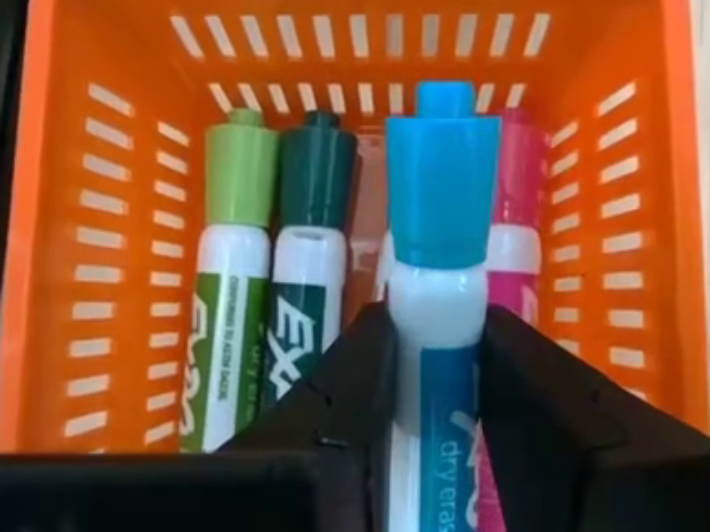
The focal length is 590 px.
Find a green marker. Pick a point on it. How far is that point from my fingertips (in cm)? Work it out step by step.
Where the fingertips would meet: pixel (438, 336), depth ≈ 11.0 cm
Green marker: pixel (224, 345), depth ≈ 13.1 cm
Ahead = object depth − fingertip depth = 13.1 − 11.0 = 2.1 cm
Right of the fingertips ≈ -4.6 cm
Down from the fingertips ≈ 0.6 cm
Distance = √(ahead² + right² + down²) = √(2.1² + (-4.6)² + 0.6²) = 5.1 cm
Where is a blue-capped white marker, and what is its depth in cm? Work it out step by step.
Position in the image: (443, 143)
Opposite edges: (394, 318), (483, 318)
Size in the image = 483 − 394 = 89 px
Actual size ≈ 1.4 cm
Depth = focal length × actual size ÷ size in the image = 590 × 1.4 ÷ 89 = 9.3 cm
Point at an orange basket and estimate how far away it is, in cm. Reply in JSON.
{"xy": [175, 37], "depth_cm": 12.0}
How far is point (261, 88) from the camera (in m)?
0.136
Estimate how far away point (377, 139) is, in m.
0.152
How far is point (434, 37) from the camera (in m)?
0.118
